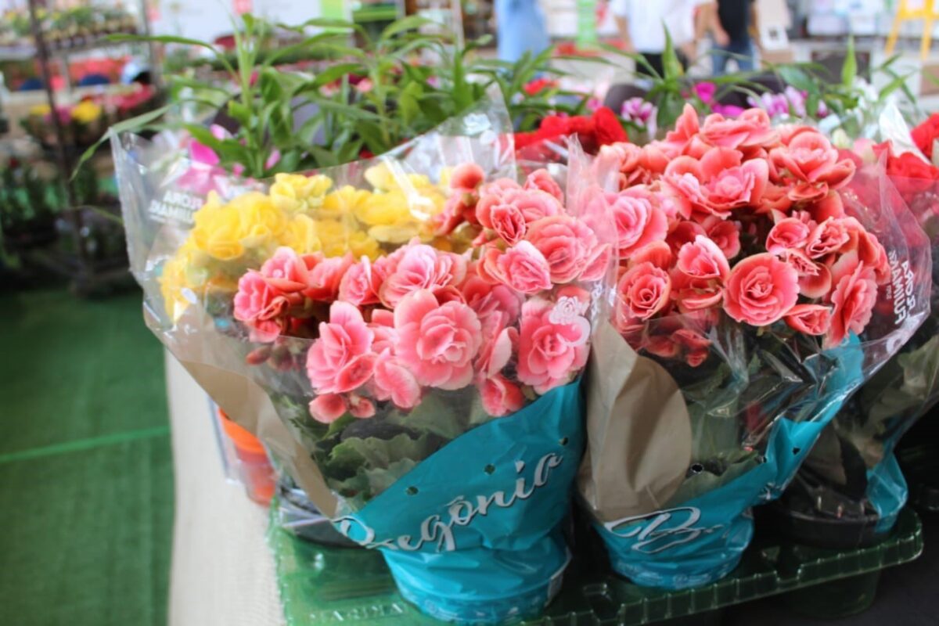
* **the pink begonia flower near (717, 181) major axis length:** 7.8 cm.
* **the flower bouquet wrapped in plastic near (732, 329) major axis length:** 35.4 cm.
* **sensor-to-flower bouquet wrapped in plastic near (732, 329) distance:** 90.9 cm.
* **straight-line distance the flower bouquet wrapped in plastic near (732, 329) to the black plastic pot near (821, 527):** 23.5 cm.
